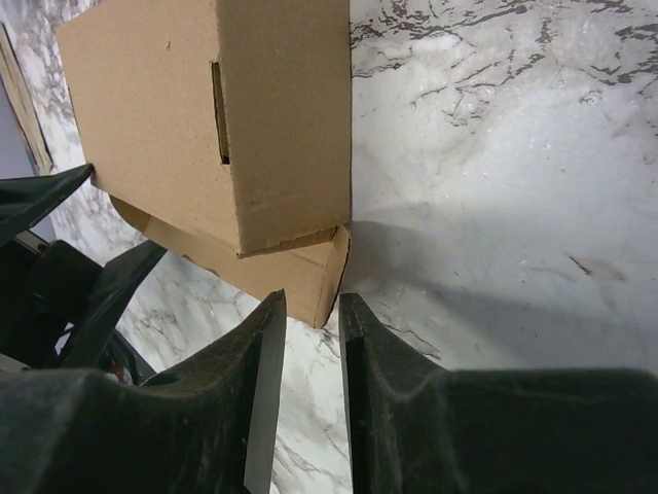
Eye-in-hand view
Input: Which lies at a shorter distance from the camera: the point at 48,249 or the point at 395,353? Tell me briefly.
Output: The point at 395,353, by the look of it.
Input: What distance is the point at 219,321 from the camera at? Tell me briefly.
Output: Estimated at 302 millimeters.
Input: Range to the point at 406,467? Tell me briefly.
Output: Looks like 50 millimeters.
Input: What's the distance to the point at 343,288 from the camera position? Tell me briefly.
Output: Around 188 millimeters.
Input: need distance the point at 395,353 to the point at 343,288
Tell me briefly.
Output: It's about 100 millimeters.
